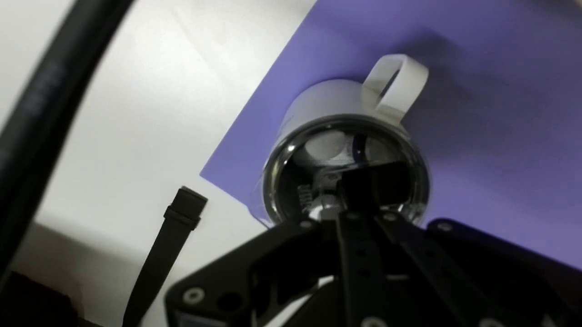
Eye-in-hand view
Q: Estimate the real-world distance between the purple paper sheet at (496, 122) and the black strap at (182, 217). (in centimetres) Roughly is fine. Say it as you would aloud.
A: Twenty-seven centimetres
